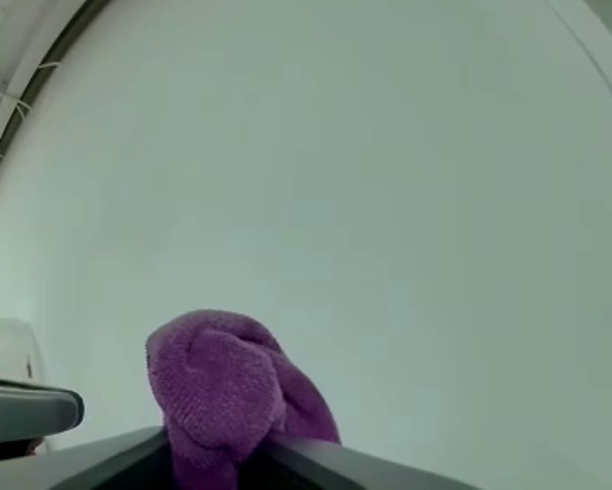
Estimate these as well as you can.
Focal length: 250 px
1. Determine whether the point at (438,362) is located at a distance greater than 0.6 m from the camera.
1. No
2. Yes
1
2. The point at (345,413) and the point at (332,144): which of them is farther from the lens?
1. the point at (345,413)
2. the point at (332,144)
2
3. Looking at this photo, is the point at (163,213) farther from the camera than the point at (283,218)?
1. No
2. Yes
2
